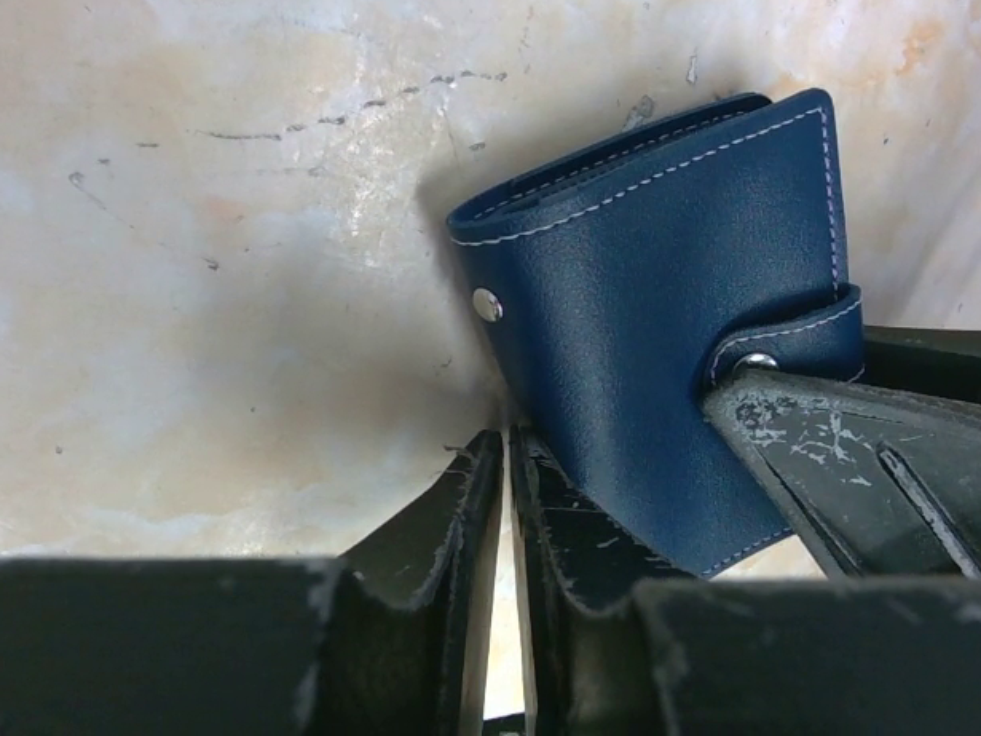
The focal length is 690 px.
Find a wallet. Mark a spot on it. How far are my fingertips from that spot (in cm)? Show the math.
Where the fingertips would meet: at (499, 442), depth ≈ 14.9 cm
Wallet: at (650, 253), depth ≈ 12.4 cm
Forward = object depth − fingertip depth = 12.4 − 14.9 = -2.5 cm
Right of the fingertips ≈ 2.7 cm
Down from the fingertips ≈ -3.7 cm
Total distance = √(forward² + right² + down²) = √((-2.5)² + 2.7² + (-3.7)²) = 5.2 cm
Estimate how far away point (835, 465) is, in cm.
14.1
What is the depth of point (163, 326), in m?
0.106
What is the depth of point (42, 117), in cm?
8.7
